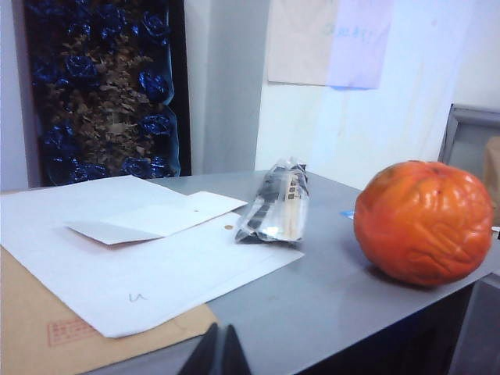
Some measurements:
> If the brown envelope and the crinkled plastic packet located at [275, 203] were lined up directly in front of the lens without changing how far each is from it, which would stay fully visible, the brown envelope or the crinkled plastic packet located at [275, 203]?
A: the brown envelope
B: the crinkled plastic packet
A
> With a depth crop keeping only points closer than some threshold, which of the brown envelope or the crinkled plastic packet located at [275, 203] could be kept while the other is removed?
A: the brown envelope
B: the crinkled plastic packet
A
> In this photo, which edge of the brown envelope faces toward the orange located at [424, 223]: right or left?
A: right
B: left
A
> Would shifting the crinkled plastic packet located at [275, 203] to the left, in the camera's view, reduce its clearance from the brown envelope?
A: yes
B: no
A
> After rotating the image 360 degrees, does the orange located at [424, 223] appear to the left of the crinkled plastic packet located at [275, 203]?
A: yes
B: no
B
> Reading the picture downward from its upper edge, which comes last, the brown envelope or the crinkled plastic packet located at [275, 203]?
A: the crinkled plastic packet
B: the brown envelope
B
